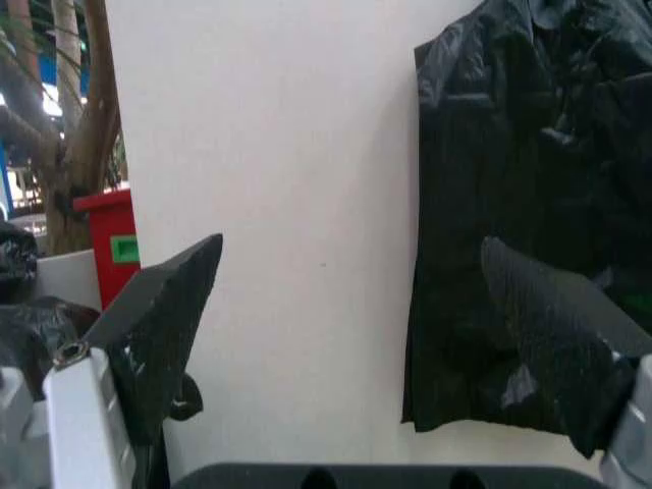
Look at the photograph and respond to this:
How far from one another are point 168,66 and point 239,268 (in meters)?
0.228

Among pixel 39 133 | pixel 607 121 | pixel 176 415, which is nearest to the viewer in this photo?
pixel 607 121

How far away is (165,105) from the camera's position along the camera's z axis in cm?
45.1

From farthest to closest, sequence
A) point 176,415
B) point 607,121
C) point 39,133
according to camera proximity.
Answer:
point 39,133, point 176,415, point 607,121

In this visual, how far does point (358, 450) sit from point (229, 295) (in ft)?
0.916

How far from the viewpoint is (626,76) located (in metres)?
0.391

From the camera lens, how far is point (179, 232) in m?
0.479

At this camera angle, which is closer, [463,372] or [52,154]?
[463,372]

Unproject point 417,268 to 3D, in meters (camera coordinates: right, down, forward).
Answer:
(0.118, 0.020, 0.423)

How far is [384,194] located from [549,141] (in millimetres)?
209

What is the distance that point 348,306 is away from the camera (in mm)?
499

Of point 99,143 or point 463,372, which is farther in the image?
point 99,143

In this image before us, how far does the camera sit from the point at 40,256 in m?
0.731

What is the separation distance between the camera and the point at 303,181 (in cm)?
47.0

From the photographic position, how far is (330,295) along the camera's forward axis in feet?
1.627

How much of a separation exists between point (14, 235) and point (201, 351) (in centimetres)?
43.3

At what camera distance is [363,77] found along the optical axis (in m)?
0.449

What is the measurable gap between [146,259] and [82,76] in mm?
548

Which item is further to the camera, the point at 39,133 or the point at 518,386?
the point at 39,133

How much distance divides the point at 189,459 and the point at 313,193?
0.382m

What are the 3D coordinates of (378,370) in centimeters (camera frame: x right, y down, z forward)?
(8.4, 14.4, 51.5)

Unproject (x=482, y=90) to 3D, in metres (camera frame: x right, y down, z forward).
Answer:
(0.189, -0.141, 0.394)

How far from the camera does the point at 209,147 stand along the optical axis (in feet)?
1.512
